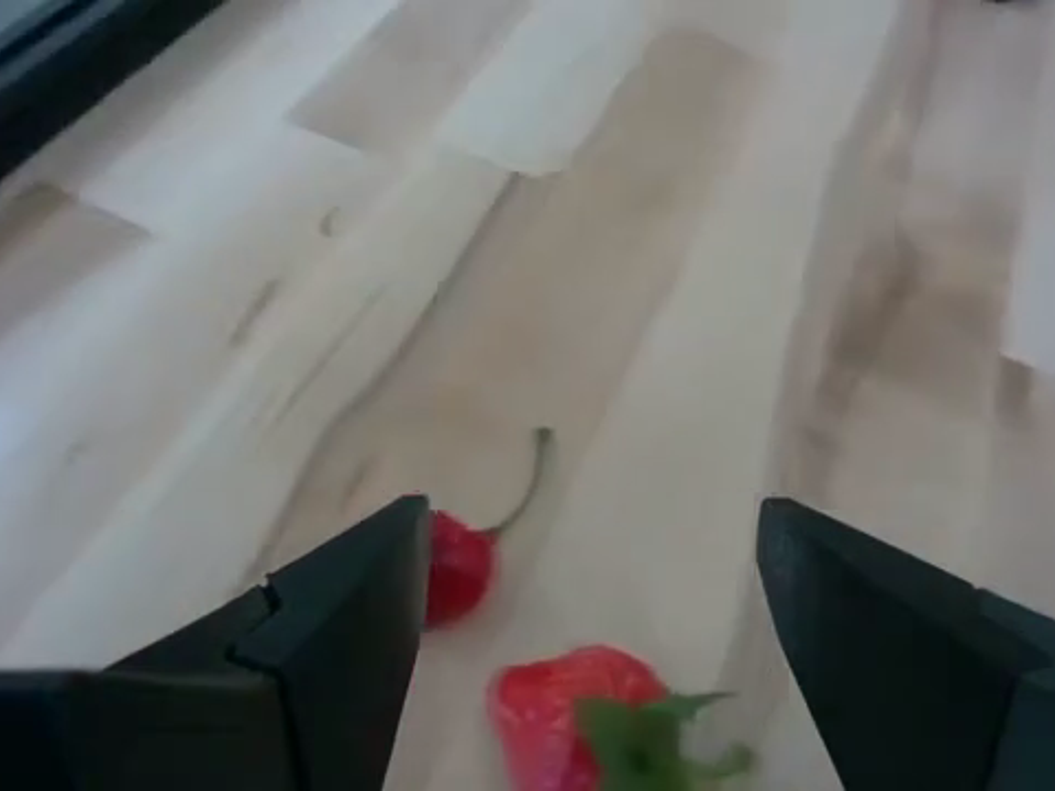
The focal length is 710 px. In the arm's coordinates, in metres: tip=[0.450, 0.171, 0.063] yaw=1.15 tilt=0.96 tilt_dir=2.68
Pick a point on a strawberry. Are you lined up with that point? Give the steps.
Strawberry: at (585, 712)
Going straight down, the gripper lands at: (569, 623)
Error right in the image ≈ 0.000 m
Error up in the image ≈ -0.022 m
Image right, in the arm's axes = (cos(yaw), sin(yaw)) = (cos(1.15), sin(1.15)) = (0.408, 0.913)
Image up, in the arm's axes = (-sin(yaw), cos(yaw)) = (-0.913, 0.408)
Move = error right × image right + error up × image up = 0.000 × (0.408, 0.913) + (-0.022) × (-0.913, 0.408) = (0.020, -0.009) m
Goal = tip + move = (0.450, 0.171) + (0.020, -0.009) = (0.470, 0.162) m
Length of the move = √(0.020² + (-0.009)²) = 0.022 m
Lined up (within 0.02 m)? 0.022 ≥ 0.02, so no
